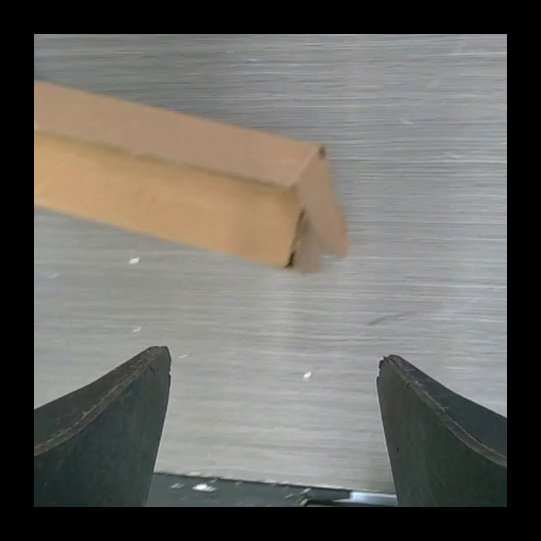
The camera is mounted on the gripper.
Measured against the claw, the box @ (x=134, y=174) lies left.
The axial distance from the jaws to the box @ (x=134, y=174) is 4.5 in.
